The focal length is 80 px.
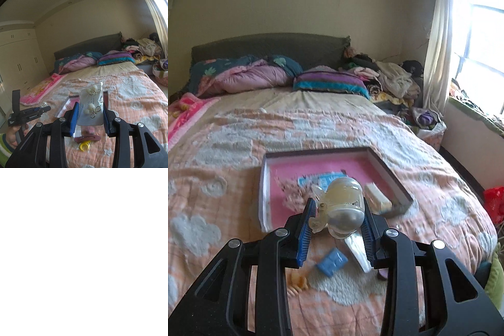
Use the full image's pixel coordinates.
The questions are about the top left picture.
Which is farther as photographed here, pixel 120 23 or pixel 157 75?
pixel 120 23

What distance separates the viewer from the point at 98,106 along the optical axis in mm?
108

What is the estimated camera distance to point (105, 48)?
1900mm

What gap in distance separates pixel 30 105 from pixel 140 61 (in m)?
1.933

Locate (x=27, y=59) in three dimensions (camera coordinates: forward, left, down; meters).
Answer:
(2.129, 1.956, -0.849)

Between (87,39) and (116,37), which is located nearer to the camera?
(116,37)

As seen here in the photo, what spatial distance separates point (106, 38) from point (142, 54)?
1055 millimetres

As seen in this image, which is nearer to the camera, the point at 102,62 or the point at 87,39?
the point at 102,62

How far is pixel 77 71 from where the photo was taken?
1.461 meters

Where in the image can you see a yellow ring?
[84,146]

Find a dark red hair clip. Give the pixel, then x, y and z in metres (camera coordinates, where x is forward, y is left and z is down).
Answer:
[88,139], at (0.262, -0.012, 0.221)

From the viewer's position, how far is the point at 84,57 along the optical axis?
1.512 metres

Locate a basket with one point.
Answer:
(166,73)

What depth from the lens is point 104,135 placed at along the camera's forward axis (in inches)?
10.63

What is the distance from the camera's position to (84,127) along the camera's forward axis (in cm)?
34.2

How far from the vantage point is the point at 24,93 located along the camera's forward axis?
194.9 centimetres

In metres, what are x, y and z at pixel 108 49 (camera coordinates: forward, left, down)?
(1.881, -0.629, -0.928)

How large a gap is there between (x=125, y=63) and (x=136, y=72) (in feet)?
1.482

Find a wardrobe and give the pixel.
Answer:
(13,54)

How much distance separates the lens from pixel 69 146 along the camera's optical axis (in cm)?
26.5

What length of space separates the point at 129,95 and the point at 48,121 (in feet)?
1.786
